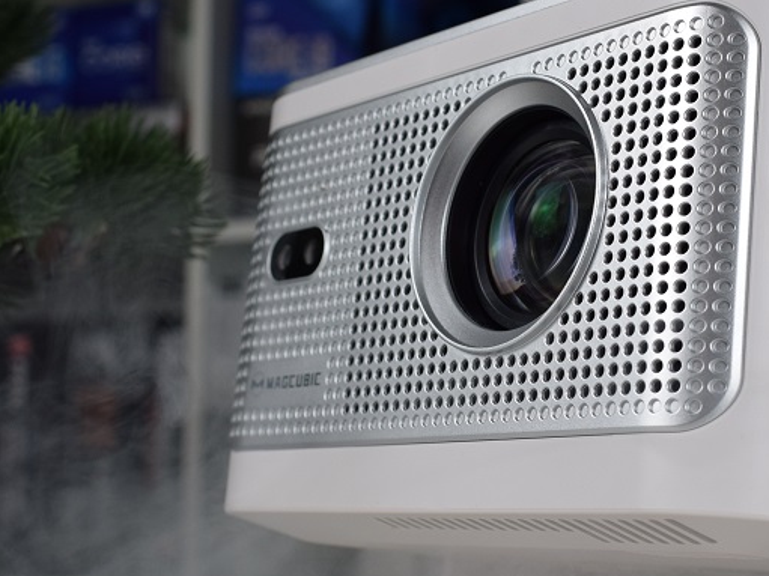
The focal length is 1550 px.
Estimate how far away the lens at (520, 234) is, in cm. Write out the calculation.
Edge pixels: (559, 112), (480, 324)
Actual span ~ 6.5 cm
Span in the image = sqrt((559 - 480)**2 + (324 - 112)**2) = 226 px
Depth = focal length * actual span / span in the image = 1550 * 6.5 / 226 = 44.6 cm
